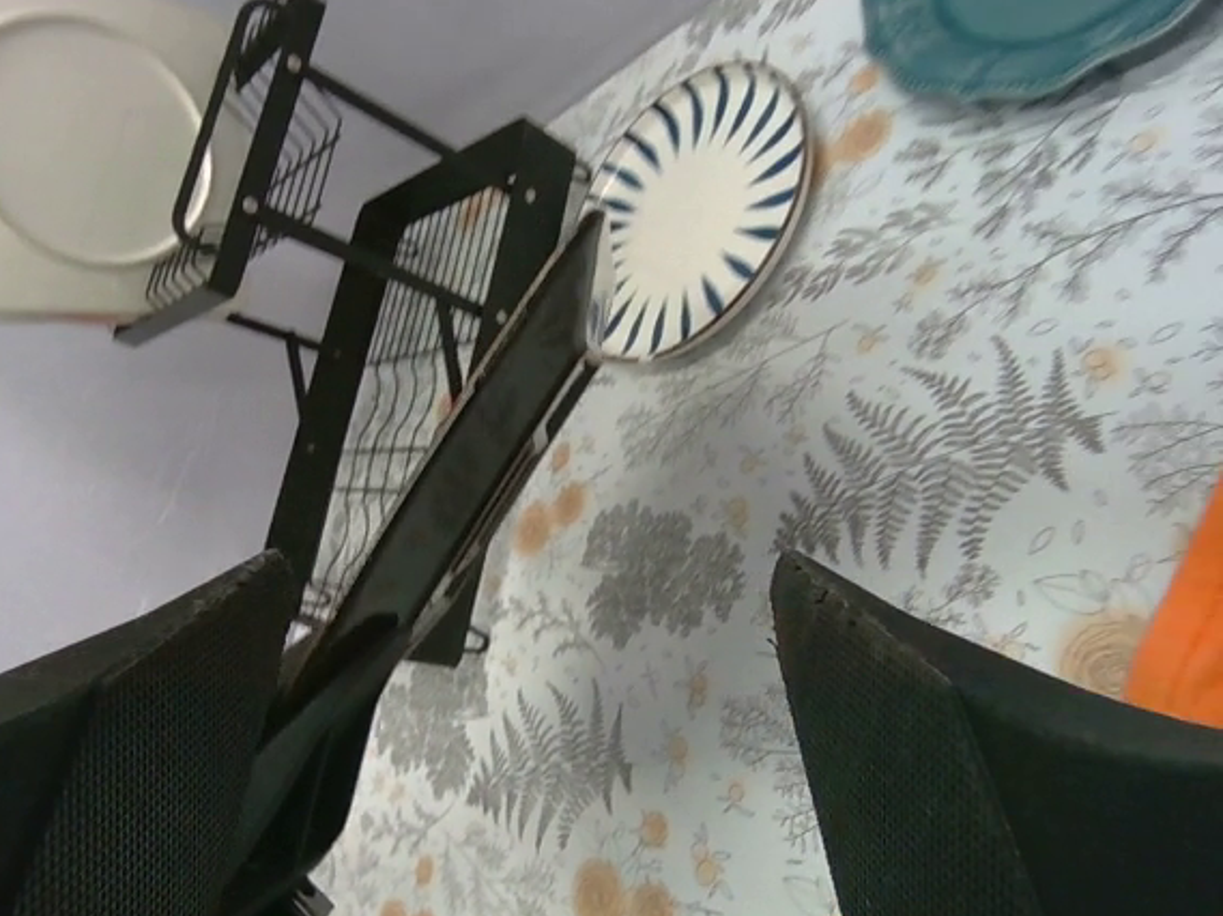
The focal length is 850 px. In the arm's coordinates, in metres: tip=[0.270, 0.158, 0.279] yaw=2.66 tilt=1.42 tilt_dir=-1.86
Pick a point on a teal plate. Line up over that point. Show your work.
Teal plate: pixel (972, 18)
Going straight down, the gripper lands at: (1113, 724)
Error right in the image ≈ 0.031 m (as if seen from straight overhead; perspective puts the point's pixel left of the landing spot)
Error up in the image ≈ 0.331 m
Image right, in the arm's axes = (cos(yaw), sin(yaw)) = (cos(2.66), sin(2.66)) = (-0.886, 0.463)
Image up, in the arm's axes = (-sin(yaw), cos(yaw)) = (-0.463, -0.886)
Move = error right · image right + error up · image up = 0.031 · (-0.886, 0.463) + 0.331 · (-0.463, -0.886) = (-0.181, -0.279) m
New position = tip + move = (0.270, 0.158) + (-0.181, -0.279) = (0.089, -0.121) m
Length of the move = √((-0.181)² + (-0.279)²) = 0.333 m
Lined up before moving (within 0.02 m)? 0.333 ≥ 0.02, so no
